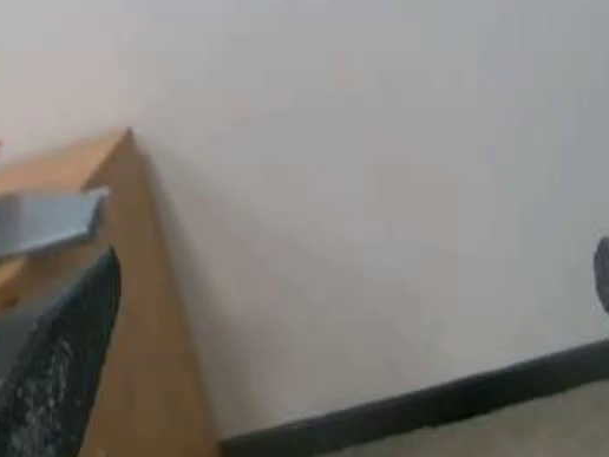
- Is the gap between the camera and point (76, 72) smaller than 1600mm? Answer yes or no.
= yes
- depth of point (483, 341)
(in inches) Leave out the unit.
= 33.2
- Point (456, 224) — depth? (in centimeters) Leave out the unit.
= 78.5
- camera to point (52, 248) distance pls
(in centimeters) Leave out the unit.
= 46.9
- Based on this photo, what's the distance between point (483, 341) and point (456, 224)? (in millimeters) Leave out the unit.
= 153
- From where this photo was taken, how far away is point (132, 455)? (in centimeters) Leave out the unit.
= 59.4
